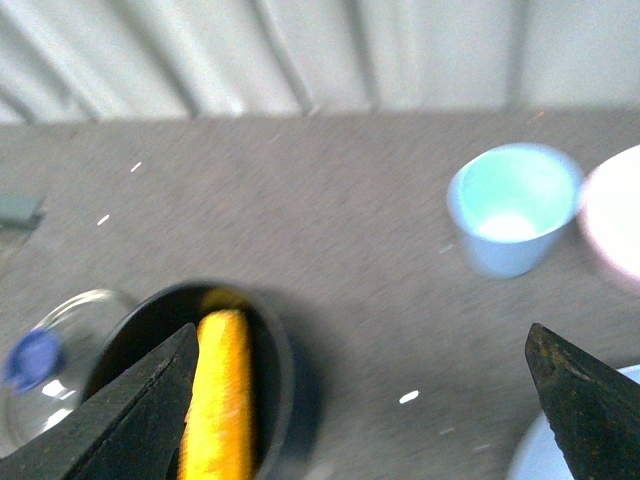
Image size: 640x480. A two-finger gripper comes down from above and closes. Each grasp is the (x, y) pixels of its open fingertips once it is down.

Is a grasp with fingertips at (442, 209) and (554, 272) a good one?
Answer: Yes

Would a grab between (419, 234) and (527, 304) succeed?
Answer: No

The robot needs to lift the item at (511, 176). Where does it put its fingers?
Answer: [[447, 201], [586, 213]]

